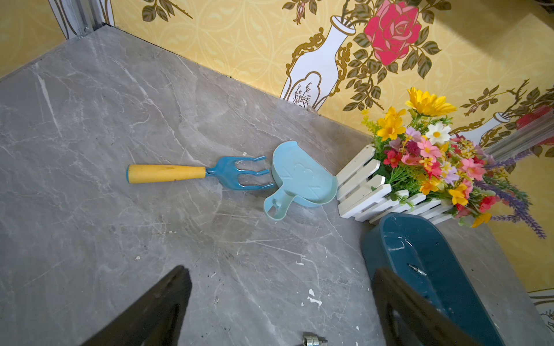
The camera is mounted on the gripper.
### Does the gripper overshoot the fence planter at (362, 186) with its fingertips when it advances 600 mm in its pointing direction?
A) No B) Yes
B

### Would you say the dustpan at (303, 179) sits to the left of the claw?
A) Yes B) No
B

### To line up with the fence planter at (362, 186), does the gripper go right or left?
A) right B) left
A

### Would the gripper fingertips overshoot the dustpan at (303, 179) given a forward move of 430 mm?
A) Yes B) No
A

